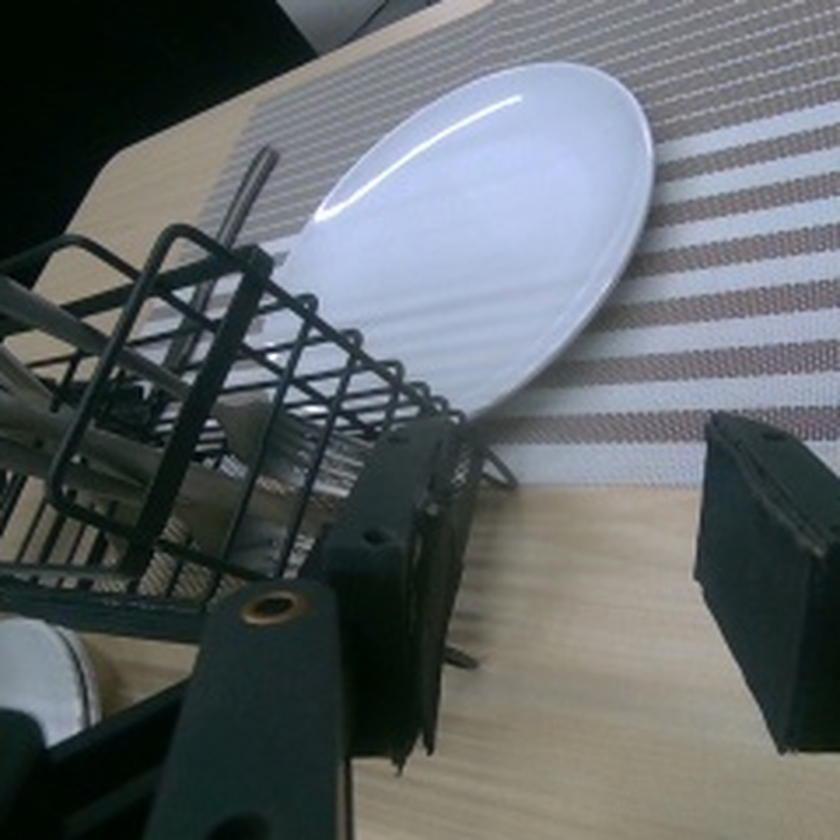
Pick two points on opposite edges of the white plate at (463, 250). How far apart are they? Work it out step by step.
Actual size ≈ 15.6 cm
Edge pixels: (379, 360), (601, 71)
Size in pixels = sqrt((601 - 379)^2 + (360 - 71)^2) = 364 px
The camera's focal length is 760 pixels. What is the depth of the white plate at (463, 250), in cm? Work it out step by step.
Depth = focal length * actual size / size in pixels = 760 * 15.6 / 364 = 32.6 cm
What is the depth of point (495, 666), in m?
0.240
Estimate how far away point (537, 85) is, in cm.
35.0
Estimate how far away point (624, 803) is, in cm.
20.1
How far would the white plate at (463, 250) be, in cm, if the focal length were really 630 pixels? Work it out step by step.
Depth = focal length * actual size / size in pixels = 630 * 15.6 / 364 = 27.0 cm
